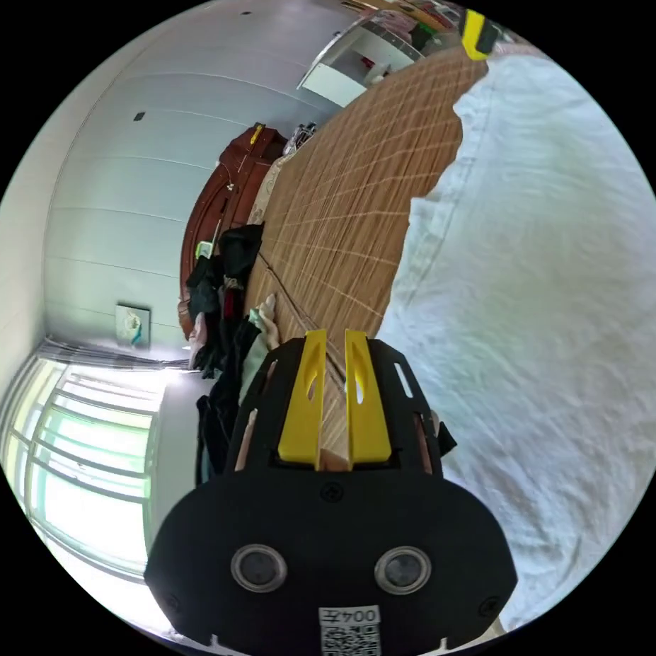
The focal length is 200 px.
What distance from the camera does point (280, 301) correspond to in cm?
56.2

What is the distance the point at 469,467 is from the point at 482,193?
22.5 cm

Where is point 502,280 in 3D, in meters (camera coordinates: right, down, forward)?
(0.127, -0.036, 0.110)

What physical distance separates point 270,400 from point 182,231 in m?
2.22

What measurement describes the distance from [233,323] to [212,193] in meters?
1.32

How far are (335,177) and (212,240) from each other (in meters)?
1.67

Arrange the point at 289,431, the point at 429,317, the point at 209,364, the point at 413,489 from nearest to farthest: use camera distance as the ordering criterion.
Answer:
the point at 413,489
the point at 289,431
the point at 429,317
the point at 209,364

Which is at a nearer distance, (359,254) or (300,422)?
(300,422)

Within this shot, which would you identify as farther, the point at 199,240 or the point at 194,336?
the point at 199,240

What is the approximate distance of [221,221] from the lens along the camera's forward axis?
4.886 feet

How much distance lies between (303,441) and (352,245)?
0.30 metres

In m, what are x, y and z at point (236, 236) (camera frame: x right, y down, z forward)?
(-0.641, -0.651, 1.245)

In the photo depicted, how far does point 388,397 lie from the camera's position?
0.255 ft

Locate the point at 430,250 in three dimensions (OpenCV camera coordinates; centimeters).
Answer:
(9.6, -7.4, 16.7)

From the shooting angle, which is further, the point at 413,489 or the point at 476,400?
the point at 476,400

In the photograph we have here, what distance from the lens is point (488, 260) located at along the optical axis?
0.12 metres

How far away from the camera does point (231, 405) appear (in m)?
0.40

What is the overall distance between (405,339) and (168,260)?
2.31 m

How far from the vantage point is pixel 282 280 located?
1.934ft

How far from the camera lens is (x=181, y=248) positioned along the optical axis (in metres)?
1.57

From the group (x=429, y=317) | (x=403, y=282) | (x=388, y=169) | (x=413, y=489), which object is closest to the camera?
(x=413, y=489)

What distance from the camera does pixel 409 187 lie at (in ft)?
0.71

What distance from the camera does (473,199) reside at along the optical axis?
0.430 feet
